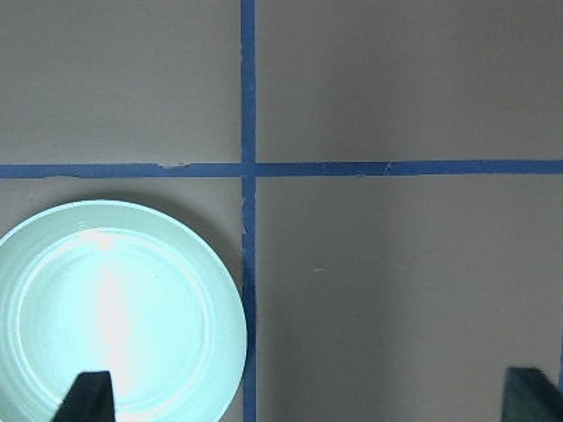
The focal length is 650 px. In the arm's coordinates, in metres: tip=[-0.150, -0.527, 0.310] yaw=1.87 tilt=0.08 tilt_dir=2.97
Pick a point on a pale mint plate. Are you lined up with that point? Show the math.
Pale mint plate: at (97, 285)
Where the gripper would land: (271, 225)
Error right in the picture: about -0.126 m
Error up in the picture: about -0.042 m
Picture right, in the arm's axes = (cos(yaw), sin(yaw)) = (cos(1.87), sin(1.87)) = (-0.295, 0.956)
Picture up, in the arm's axes = (-sin(yaw), cos(yaw)) = (-0.956, -0.295)
Move = error right * picture right + error up * picture up = -0.126 * (-0.295, 0.956) + (-0.042) * (-0.956, -0.295) = (0.077, -0.108) m
Target = tip + move = (-0.150, -0.527) + (0.077, -0.108) = (-0.073, -0.635) m
Distance to move = sqrt(0.077^2 + (-0.108)^2) = 0.133 m
Lined up (within 0.02 m)? 0.133 >= 0.02, so no
